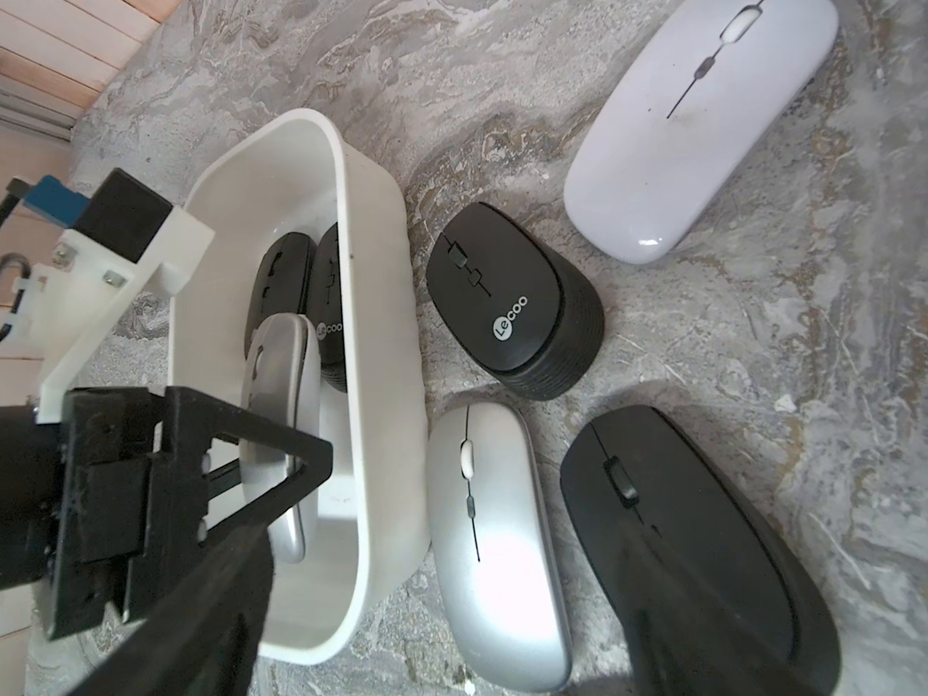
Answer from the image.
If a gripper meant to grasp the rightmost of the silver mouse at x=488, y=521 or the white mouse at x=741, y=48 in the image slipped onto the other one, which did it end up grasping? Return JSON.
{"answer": "the silver mouse"}
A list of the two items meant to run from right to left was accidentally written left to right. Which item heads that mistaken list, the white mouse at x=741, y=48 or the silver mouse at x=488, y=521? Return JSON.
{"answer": "the silver mouse"}
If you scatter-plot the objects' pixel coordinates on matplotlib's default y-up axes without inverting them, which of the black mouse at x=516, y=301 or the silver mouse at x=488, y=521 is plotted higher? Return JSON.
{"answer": "the silver mouse"}
